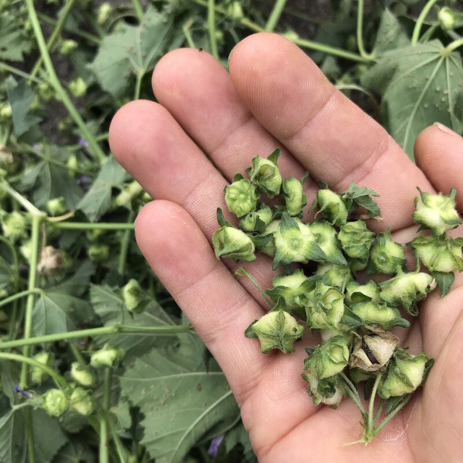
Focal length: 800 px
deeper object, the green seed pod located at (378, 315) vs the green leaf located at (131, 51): the green leaf
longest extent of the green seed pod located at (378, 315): 2.0 centimeters
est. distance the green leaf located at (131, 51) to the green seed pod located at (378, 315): 15.6 centimeters
